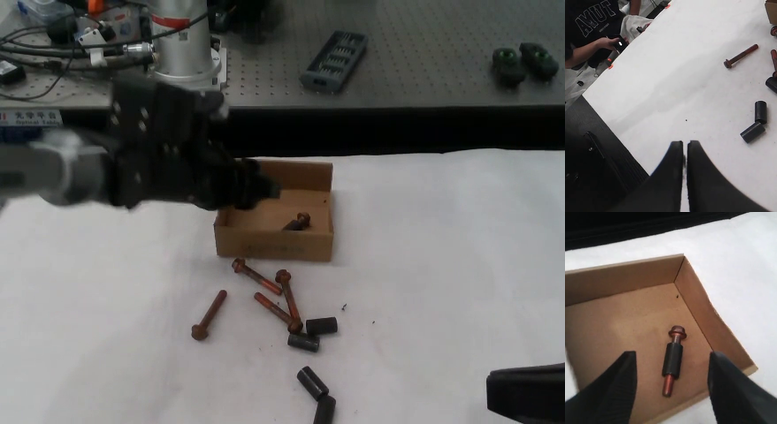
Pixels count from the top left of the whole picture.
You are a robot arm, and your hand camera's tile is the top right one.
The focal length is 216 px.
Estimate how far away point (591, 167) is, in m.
0.475
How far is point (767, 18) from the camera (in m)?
0.465
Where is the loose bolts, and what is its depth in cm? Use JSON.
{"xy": [741, 55], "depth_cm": 43.2}
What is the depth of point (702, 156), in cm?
9.6
